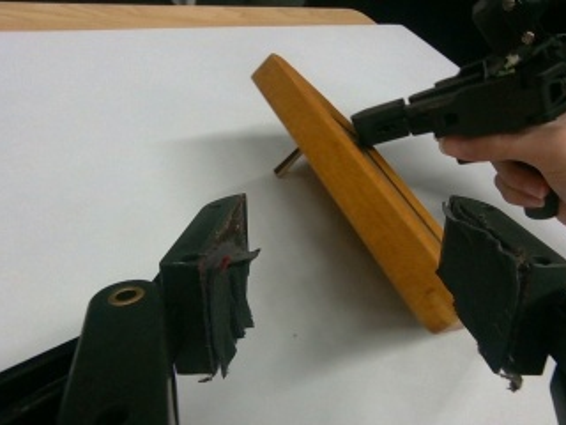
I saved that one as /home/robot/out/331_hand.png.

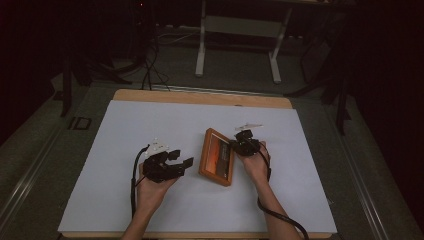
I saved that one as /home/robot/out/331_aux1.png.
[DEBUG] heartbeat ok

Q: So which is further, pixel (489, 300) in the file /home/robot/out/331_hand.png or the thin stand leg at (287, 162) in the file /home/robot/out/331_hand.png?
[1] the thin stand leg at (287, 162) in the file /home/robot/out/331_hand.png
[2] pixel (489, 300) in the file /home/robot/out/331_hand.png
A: 1
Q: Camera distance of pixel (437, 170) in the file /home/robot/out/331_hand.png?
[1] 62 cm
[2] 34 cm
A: 2
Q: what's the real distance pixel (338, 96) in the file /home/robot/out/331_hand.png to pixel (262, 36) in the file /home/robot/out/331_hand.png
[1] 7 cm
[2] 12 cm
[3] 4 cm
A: 2
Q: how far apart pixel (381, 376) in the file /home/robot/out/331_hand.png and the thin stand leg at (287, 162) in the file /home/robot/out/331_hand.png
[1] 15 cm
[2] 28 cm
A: 1
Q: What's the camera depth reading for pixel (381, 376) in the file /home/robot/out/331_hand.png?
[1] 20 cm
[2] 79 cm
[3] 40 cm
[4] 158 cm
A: 1
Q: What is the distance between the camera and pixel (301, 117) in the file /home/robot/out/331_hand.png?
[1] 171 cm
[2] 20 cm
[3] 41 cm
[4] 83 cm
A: 2
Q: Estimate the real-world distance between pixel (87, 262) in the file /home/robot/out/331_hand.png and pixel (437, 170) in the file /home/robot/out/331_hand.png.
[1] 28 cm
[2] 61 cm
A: 1
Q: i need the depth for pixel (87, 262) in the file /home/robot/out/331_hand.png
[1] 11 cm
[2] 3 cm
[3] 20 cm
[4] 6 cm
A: 3
